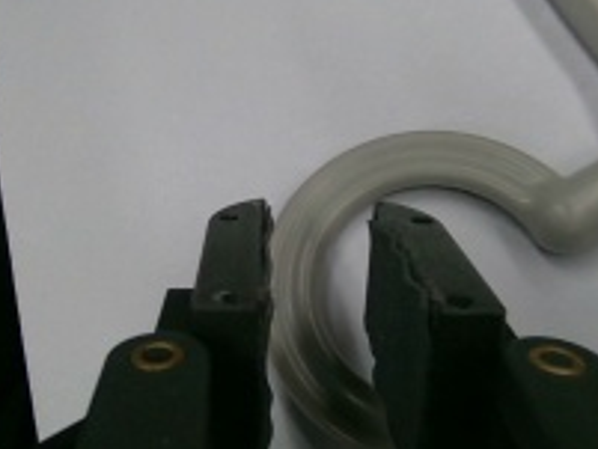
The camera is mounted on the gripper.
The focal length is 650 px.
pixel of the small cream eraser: small cream eraser not found
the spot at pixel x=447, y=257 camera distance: 8.4 cm
